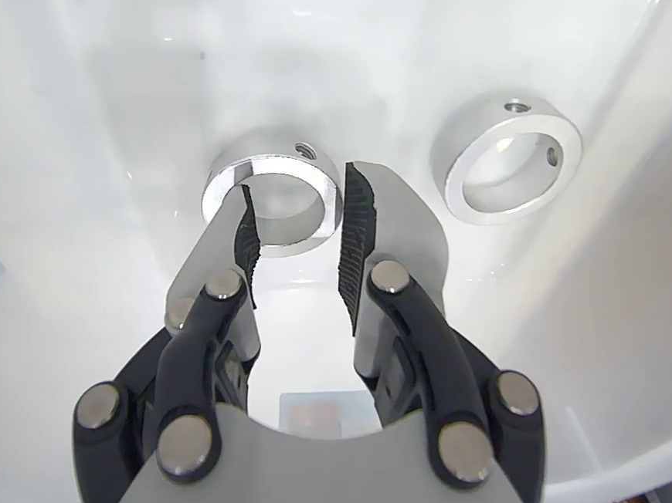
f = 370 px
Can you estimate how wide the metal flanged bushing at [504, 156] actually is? 1.9 inches
